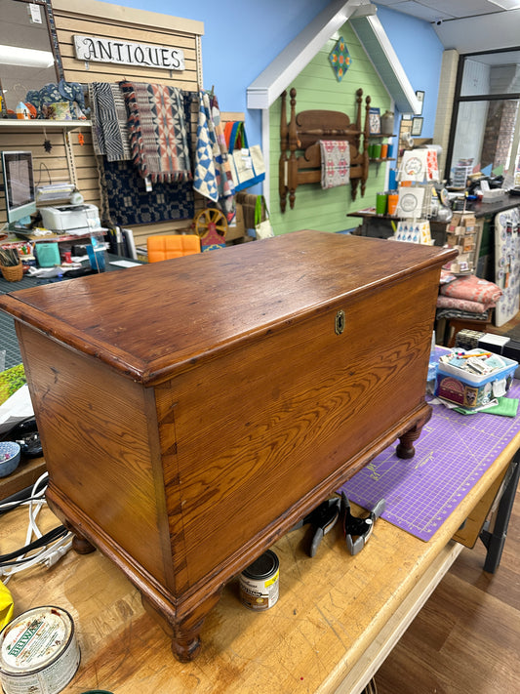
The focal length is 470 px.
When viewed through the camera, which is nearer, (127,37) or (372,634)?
(372,634)

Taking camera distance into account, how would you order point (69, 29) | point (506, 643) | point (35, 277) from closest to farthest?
point (506, 643) → point (35, 277) → point (69, 29)

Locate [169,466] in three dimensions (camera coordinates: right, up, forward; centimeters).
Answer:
(-12, -15, 61)

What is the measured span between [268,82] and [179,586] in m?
4.19

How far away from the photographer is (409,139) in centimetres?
623

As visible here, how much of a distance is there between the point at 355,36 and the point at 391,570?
5574mm

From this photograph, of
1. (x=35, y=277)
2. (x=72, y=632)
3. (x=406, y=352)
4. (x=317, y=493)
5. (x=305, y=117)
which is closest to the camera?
(x=72, y=632)

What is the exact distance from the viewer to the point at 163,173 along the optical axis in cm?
339

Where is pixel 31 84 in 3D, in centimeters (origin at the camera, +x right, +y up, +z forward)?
(-134, 154, 274)

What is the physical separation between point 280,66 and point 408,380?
3.84 metres

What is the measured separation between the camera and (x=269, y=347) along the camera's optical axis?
2.33 feet

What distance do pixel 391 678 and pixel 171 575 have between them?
1226mm

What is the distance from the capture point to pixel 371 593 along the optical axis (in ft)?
2.88

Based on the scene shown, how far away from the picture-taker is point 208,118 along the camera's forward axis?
140 inches

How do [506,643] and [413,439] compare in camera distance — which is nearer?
[413,439]

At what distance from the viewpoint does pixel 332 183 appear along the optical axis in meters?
4.94

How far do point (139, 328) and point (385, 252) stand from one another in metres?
0.68

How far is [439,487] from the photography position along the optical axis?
1.16 meters

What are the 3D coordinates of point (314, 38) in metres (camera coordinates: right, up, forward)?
(0.49, 2.74, 4.17)

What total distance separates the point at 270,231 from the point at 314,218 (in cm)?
112

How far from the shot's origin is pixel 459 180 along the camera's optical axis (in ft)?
16.9

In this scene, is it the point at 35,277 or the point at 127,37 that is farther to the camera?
the point at 127,37

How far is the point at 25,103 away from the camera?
99.9 inches
